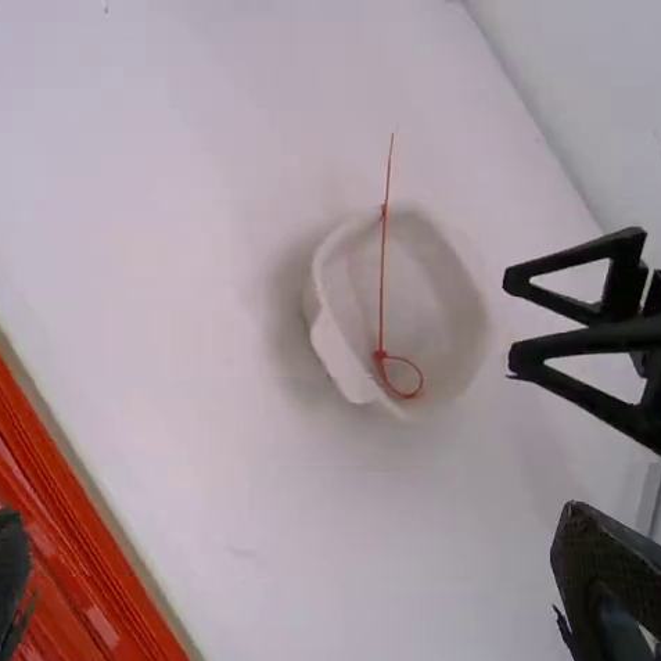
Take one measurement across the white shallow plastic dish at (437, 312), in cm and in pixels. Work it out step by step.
Actual size ≈ 14.8 cm
Edges: (342, 223), (445, 402)
Apparent size = √((445 - 342)² + (402 - 223)²) = 207 px
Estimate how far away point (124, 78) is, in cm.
36.0
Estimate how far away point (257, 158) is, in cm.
41.2
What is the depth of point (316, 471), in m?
0.342
